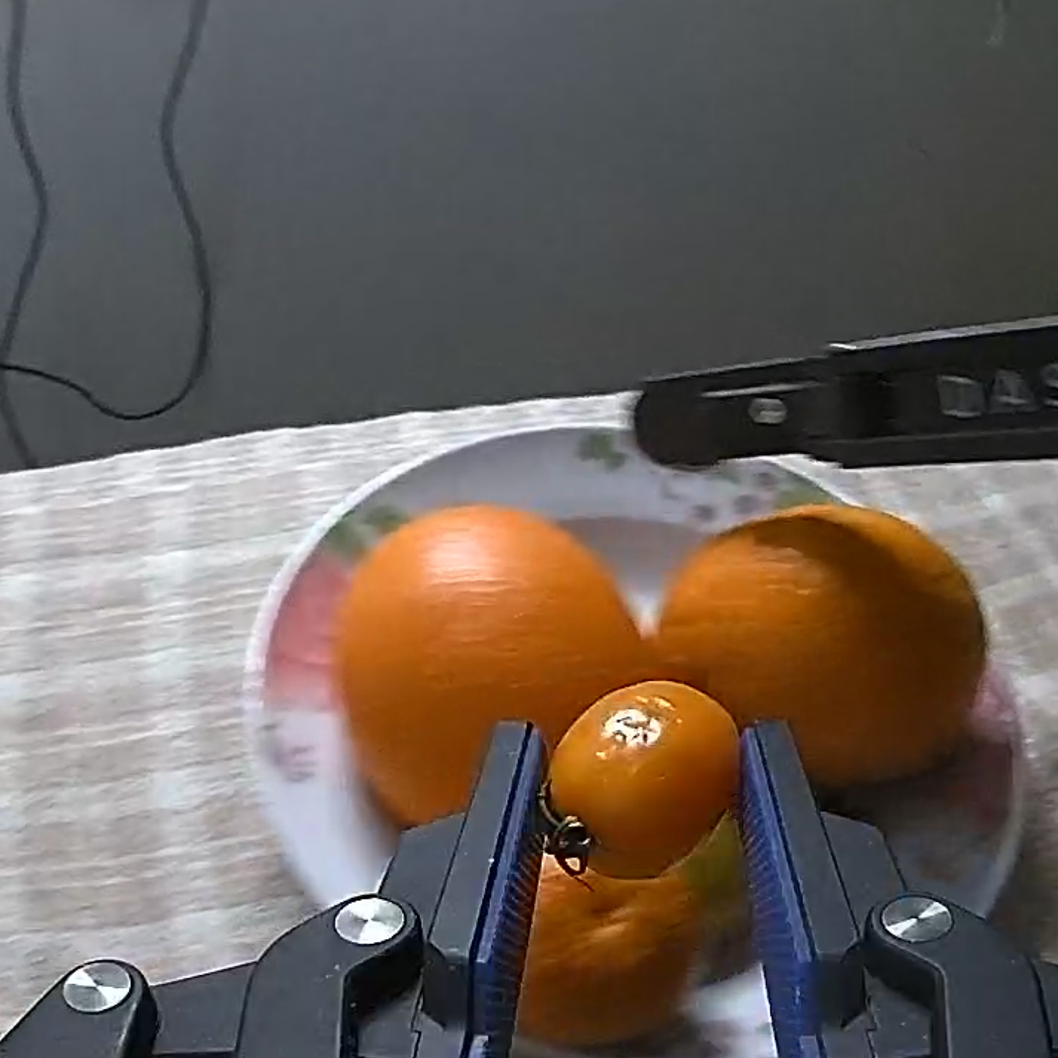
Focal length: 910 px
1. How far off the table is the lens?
Approx. 18.9 centimetres.
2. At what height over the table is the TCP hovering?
Approx. 7.9 centimetres.
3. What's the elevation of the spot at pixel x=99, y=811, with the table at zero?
Approx. 0.0 centimetres.
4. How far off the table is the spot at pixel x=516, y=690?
Approx. 6.2 centimetres.
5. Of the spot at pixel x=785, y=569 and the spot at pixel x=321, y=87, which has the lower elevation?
The spot at pixel x=321, y=87.
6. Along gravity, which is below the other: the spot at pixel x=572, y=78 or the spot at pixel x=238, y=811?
The spot at pixel x=238, y=811.
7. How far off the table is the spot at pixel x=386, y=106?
Approx. 3.1 centimetres.
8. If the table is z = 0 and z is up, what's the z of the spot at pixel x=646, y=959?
Approx. 5.6 centimetres.
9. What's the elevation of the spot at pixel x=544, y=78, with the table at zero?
Approx. 4.8 centimetres.
